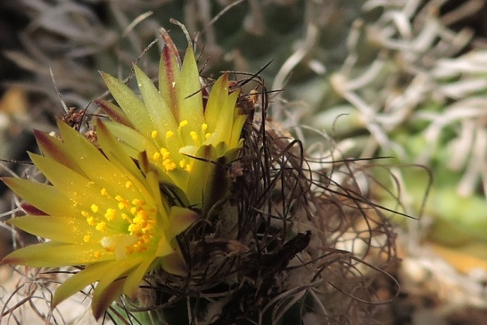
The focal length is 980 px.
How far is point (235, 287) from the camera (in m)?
0.14
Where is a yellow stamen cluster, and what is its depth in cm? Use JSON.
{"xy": [121, 224], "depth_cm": 13.6}
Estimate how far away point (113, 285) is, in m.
0.12
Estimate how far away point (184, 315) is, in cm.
14.1
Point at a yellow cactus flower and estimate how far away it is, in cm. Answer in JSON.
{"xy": [95, 216], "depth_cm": 13.5}
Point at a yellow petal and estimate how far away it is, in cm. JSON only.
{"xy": [57, 254], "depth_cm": 13.2}
